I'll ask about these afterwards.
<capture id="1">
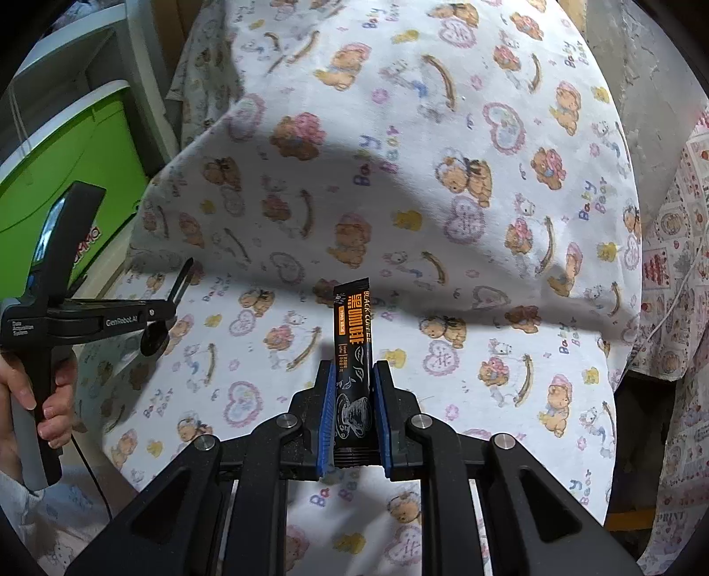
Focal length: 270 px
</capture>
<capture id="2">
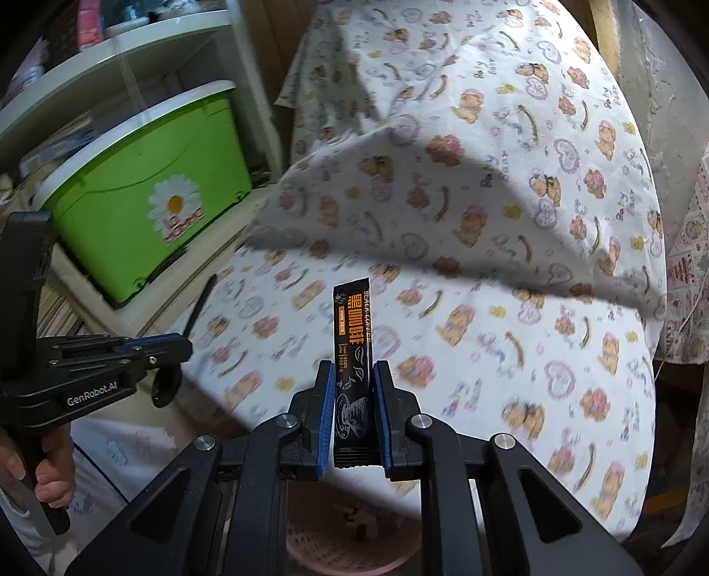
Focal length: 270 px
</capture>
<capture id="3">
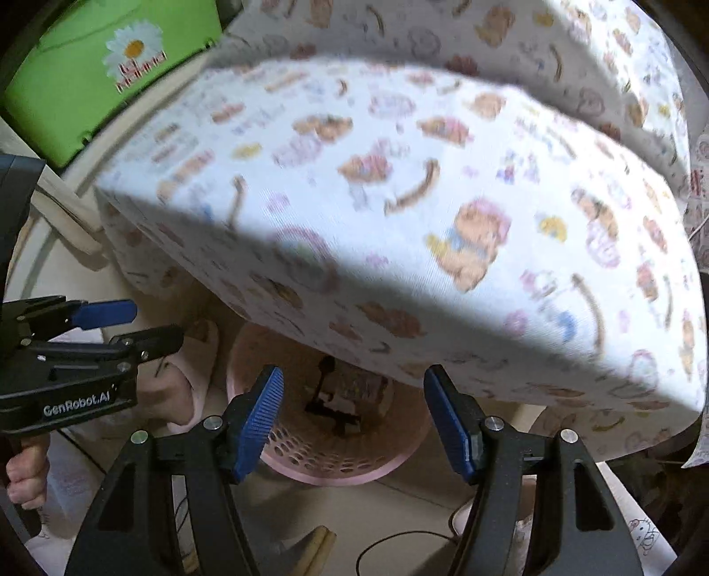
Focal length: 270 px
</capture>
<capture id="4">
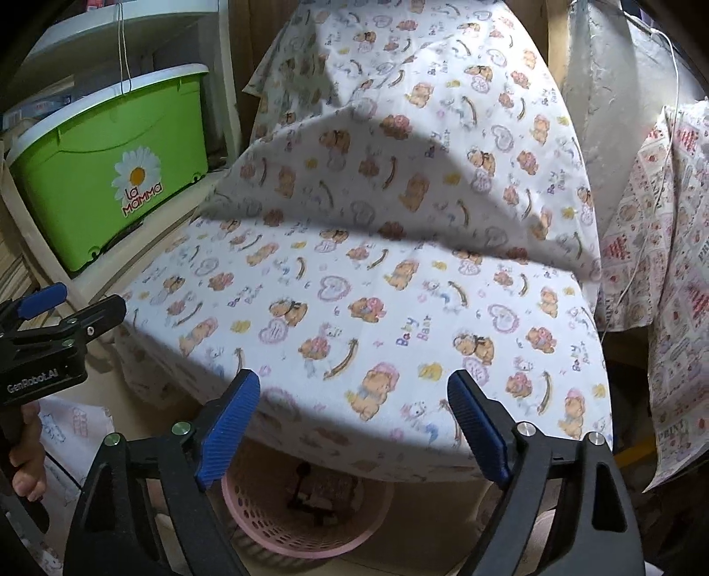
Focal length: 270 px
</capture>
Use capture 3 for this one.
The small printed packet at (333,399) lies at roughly 465 millimeters from the camera.
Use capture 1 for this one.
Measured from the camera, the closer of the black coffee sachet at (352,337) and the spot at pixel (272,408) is the black coffee sachet at (352,337).
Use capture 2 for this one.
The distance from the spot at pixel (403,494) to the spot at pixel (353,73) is 468 millimeters.
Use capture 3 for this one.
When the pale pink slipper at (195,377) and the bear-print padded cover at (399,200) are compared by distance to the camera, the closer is the bear-print padded cover.
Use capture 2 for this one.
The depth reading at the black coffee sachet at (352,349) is 123 millimeters.
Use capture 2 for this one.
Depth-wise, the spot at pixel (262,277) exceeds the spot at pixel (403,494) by 208 millimeters.
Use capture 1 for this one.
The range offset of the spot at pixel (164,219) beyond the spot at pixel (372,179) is 78 millimeters.
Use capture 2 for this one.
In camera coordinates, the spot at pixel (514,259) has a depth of 245 millimeters.
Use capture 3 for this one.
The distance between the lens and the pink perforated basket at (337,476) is 245 millimeters.
